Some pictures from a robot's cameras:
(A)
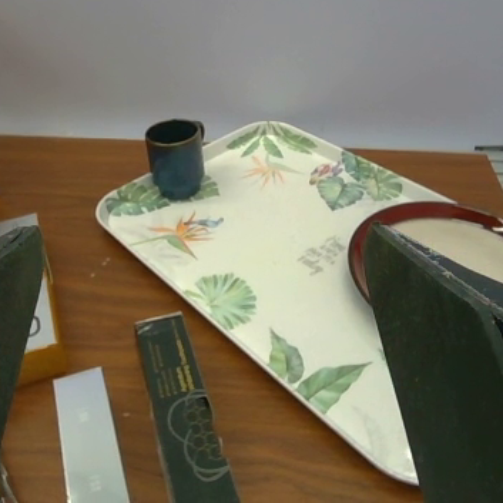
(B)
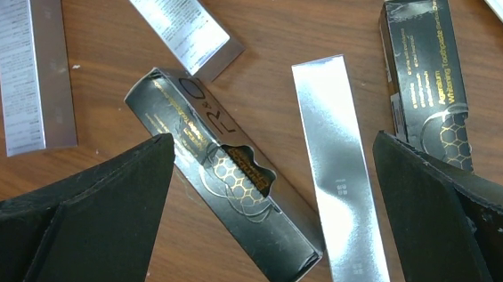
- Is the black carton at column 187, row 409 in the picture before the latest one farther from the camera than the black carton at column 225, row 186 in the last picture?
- Yep.
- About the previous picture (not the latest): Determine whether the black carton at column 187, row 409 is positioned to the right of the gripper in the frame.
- Nope.
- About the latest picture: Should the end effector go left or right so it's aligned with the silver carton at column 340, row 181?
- Right.
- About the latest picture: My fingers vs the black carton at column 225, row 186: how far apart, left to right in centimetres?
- 3.5 cm left.
